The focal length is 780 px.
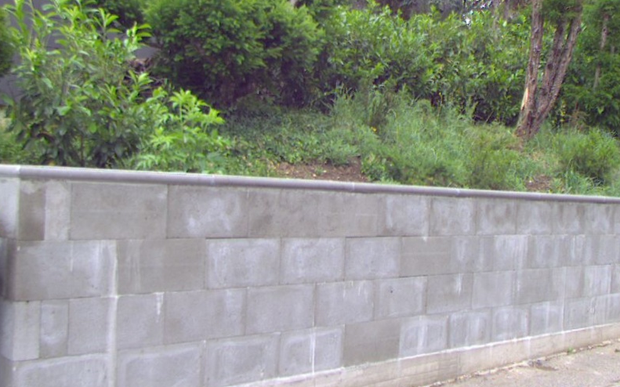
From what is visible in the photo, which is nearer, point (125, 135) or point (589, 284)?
point (125, 135)

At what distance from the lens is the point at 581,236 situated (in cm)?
635

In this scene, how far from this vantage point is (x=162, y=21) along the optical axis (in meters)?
6.48

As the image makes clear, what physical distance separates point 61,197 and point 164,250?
0.57m

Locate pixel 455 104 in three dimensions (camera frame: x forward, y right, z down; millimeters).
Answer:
(10461, 1950, -1144)

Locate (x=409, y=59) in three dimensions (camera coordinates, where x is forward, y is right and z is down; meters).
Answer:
(10.42, 1.32, -1.72)

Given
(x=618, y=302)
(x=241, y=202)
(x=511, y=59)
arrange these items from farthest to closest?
(x=511, y=59) > (x=618, y=302) > (x=241, y=202)

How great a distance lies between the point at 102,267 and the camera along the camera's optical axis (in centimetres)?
355

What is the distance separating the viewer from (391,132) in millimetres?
8234

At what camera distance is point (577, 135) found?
10168 millimetres

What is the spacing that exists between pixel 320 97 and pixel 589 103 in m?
5.46

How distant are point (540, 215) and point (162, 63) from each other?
11.6 ft

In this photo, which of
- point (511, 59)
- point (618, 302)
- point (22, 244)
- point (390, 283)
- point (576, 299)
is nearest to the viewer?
point (22, 244)

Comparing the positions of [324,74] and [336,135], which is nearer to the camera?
[336,135]

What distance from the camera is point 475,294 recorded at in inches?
214

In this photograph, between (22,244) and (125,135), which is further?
(125,135)

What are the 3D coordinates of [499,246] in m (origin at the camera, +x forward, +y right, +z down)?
(5.60, 1.36, 0.36)

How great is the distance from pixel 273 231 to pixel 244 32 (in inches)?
98.4

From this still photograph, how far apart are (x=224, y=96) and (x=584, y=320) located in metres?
3.64

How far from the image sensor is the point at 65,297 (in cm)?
342

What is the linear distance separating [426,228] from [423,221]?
0.22ft

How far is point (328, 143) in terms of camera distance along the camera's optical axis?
7.21 m

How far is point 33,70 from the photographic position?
4.79 m
